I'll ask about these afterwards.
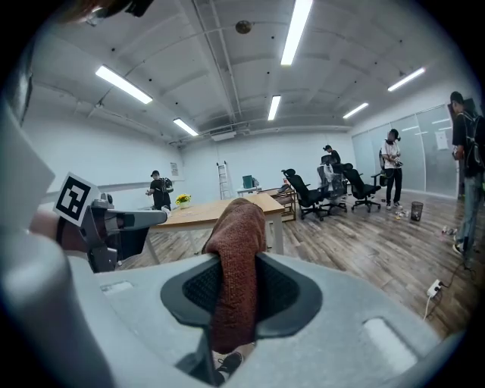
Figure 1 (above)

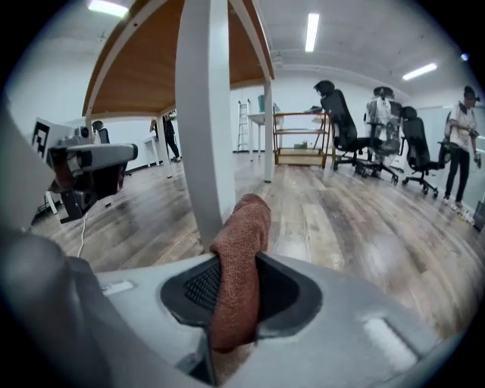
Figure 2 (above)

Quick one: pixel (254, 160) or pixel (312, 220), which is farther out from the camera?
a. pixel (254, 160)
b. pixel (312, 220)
a
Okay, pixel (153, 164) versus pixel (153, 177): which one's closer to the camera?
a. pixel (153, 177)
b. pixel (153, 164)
a
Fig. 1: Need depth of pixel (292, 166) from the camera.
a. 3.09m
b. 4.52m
b
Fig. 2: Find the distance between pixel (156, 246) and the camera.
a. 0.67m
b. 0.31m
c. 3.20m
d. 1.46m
b
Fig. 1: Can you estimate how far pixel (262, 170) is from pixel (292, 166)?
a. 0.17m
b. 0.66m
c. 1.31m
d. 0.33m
c
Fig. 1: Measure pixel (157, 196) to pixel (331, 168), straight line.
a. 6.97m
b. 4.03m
b
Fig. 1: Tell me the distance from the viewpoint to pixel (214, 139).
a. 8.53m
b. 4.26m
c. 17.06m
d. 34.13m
b
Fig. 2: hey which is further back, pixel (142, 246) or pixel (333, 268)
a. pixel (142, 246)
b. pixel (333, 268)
a
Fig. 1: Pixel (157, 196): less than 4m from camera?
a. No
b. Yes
b
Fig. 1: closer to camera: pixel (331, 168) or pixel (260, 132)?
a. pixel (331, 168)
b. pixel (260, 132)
a
